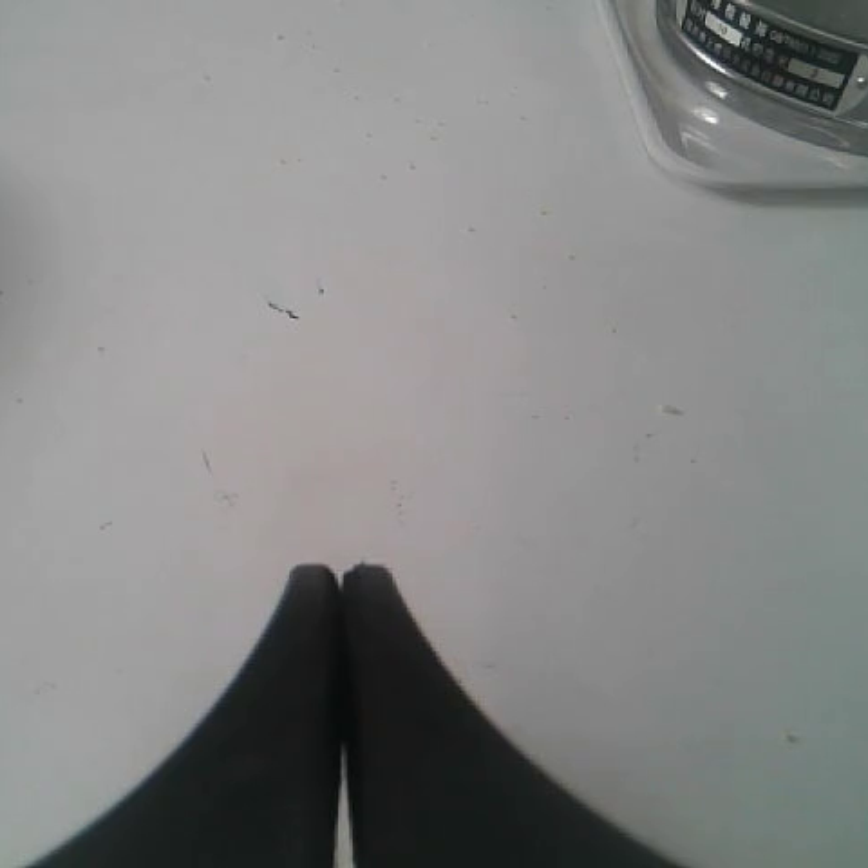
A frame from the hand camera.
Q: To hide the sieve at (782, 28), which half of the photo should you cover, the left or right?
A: right
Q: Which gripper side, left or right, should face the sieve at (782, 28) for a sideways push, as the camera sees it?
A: right
